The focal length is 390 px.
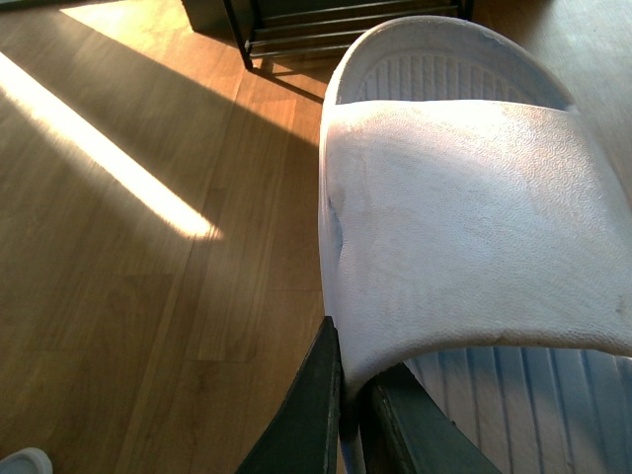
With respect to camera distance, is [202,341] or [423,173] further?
[202,341]

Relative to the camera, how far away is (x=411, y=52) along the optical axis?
14.7cm

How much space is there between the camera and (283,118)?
0.78 m

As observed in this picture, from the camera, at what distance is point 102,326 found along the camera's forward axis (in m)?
0.60

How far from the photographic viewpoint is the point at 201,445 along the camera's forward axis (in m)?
0.49

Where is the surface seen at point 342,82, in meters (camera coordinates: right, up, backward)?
(0.008, 0.052, -0.129)

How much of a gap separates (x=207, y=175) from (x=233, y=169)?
0.05 m

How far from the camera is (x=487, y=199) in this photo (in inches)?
3.45

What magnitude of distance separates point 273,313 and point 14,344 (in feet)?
1.36

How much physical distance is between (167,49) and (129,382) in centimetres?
84.9

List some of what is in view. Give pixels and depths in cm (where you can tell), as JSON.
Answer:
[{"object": "shoe rack", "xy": [345, 26]}, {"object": "held slide", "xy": [473, 216], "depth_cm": 8.4}, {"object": "wood floor", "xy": [118, 246], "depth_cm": 67.6}]

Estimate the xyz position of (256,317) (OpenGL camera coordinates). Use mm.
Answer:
(-86, -109, -566)

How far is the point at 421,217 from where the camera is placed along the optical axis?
0.278 ft

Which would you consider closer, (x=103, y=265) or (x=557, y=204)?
(x=557, y=204)

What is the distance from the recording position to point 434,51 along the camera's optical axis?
148 mm

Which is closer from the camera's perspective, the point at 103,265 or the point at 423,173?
the point at 423,173

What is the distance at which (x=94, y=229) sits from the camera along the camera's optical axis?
0.70 metres

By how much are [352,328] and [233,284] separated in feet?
1.78
